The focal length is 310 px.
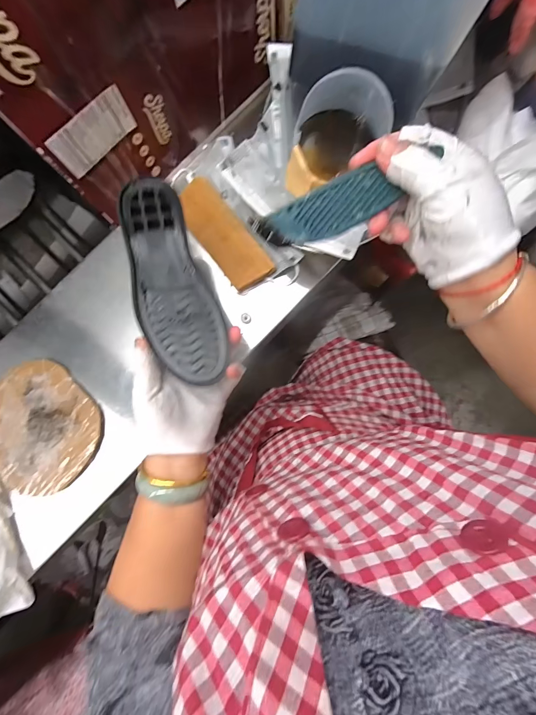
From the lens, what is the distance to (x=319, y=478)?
10.85 inches

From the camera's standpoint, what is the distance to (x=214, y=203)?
387 mm

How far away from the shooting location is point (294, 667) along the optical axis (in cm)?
16.5

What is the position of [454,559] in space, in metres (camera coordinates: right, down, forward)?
(0.107, 0.116, 0.180)

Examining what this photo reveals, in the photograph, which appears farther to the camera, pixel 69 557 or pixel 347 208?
pixel 69 557

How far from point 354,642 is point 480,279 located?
9.71 inches

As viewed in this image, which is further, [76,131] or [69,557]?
[69,557]

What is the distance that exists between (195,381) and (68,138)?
0.245 metres

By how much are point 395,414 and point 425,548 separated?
0.842ft

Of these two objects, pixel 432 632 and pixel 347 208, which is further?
pixel 347 208

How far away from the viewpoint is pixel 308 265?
1.538 ft

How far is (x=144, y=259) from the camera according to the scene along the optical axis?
0.288m

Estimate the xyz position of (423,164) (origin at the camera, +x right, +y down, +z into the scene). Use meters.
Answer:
(0.096, -0.119, 0.194)

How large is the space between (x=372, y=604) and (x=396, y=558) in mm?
40

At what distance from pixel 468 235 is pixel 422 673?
0.836 ft

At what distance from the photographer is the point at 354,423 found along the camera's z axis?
1.373 feet

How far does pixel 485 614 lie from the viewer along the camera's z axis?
0.505 feet

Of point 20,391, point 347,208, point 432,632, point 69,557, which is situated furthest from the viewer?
point 69,557

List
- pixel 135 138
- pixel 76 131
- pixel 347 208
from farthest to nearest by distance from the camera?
pixel 135 138 → pixel 76 131 → pixel 347 208

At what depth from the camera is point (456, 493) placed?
0.218 meters

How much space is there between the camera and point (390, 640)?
0.614 ft

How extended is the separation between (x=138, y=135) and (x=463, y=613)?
462 millimetres

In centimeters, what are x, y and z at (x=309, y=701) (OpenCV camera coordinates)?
(2.0, 16.8, 15.3)
